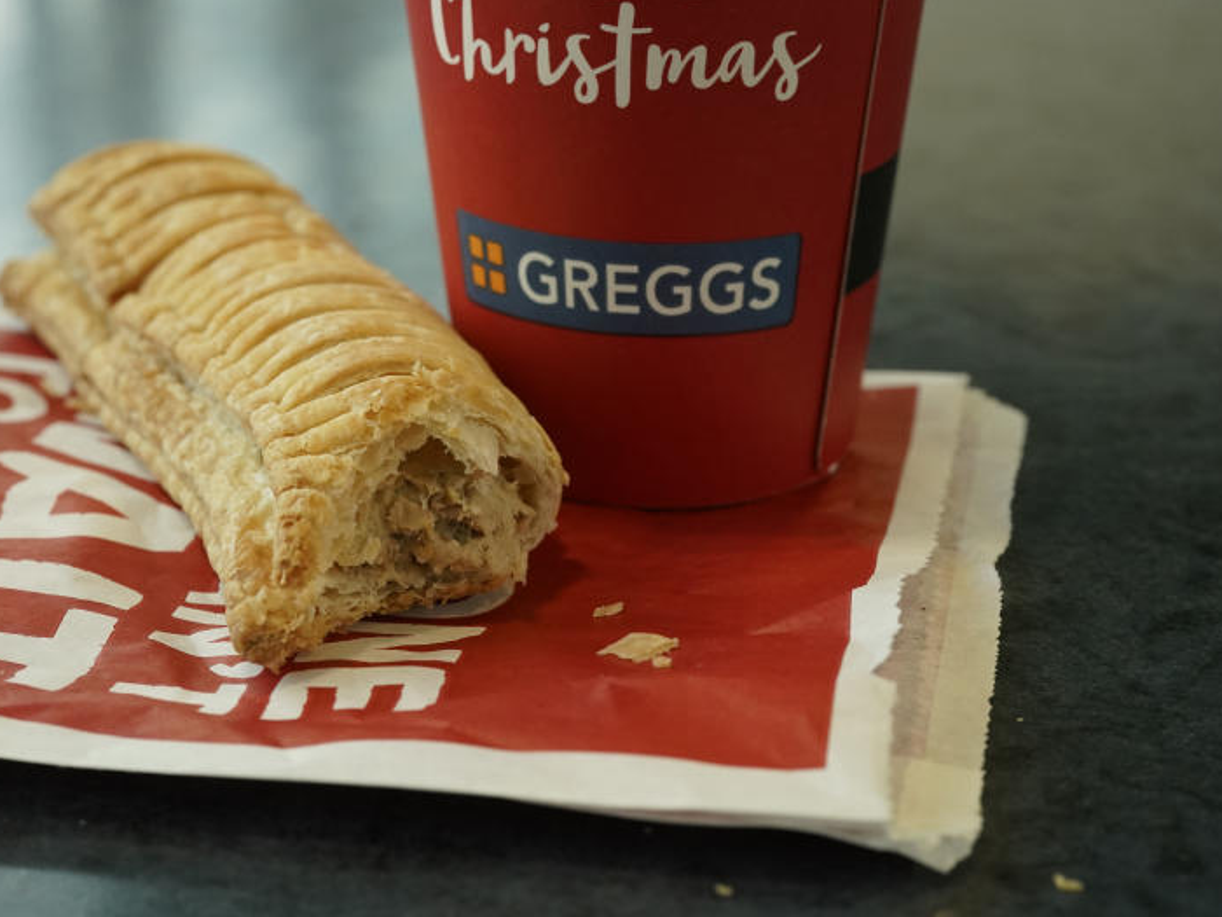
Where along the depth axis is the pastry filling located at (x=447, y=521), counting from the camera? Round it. 40 centimeters
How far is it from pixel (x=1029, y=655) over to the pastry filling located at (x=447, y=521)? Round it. 9 centimeters
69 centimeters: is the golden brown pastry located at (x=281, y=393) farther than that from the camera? No
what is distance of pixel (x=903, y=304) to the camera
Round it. 53 centimeters
